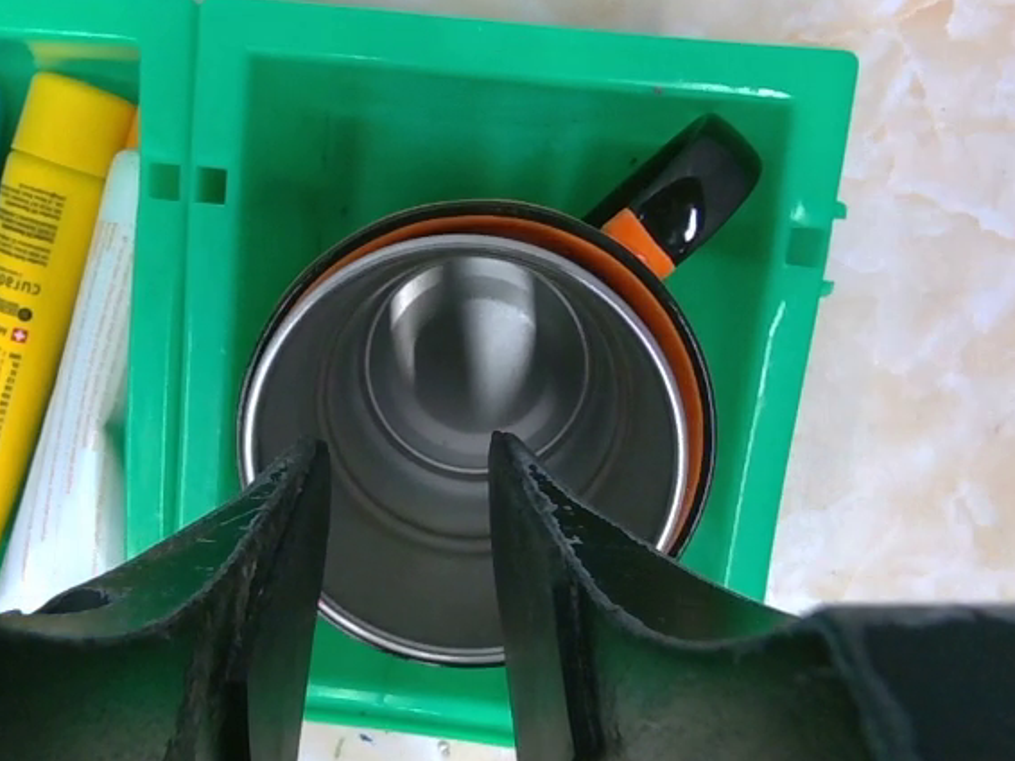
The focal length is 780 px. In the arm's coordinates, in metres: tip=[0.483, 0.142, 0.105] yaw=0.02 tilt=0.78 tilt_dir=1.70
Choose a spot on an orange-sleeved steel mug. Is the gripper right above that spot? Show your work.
Orange-sleeved steel mug: pixel (459, 340)
Spot straight below the gripper: (418, 431)
Offset right in the image ≈ 0.008 m
Offset up in the image ≈ 0.020 m
Image right, in the arm's axes = (cos(yaw), sin(yaw)) = (cos(0.02), sin(0.02)) = (1.000, 0.020)
Image up, in the arm's axes = (-sin(yaw), cos(yaw)) = (-0.020, 1.000)
Move = offset right * image right + offset up * image up = 0.008 * (1.000, 0.020) + 0.020 * (-0.020, 1.000) = (0.008, 0.020) m
Target = tip + move = (0.483, 0.142) + (0.008, 0.020) = (0.491, 0.162) m
Length of the move = sqrt(0.008^2 + 0.020^2) = 0.022 m
Lined up (within 0.02 m)? 0.022 >= 0.02, so no
